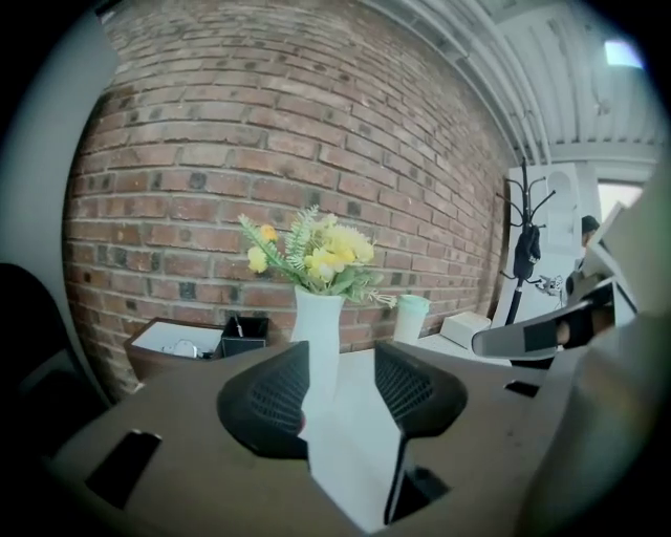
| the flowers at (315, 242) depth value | 20.8 centimeters |
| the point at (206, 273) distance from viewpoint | 28.0 centimeters |
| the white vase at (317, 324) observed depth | 21.3 centimeters |
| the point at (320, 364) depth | 22.4 centimeters |
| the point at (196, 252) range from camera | 26.6 centimeters |
